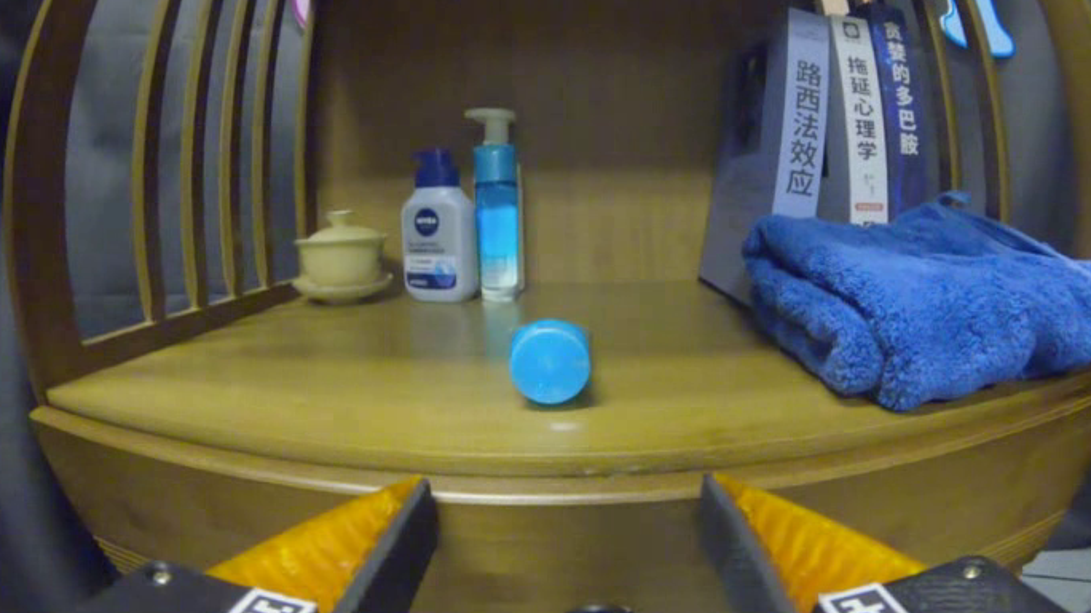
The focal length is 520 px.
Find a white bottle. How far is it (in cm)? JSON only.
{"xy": [439, 235], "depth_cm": 42.9}
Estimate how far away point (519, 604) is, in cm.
15.4
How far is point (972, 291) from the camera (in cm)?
16.6
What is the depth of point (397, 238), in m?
0.522
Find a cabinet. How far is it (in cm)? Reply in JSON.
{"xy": [565, 554], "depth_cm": 15.0}
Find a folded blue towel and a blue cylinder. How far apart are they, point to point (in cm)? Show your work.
Folded blue towel: pixel (930, 307), depth ~ 16.7 cm
Blue cylinder: pixel (551, 361), depth ~ 19.9 cm
Offset in the image plane ~ 14.7 cm
Depth offset = 19.9 - 16.7 = 3.2 cm
Total distance = sqrt(offset in the image plane**2 + depth offset**2) = sqrt(14.7**2 + 3.2**2) = 15.0 cm
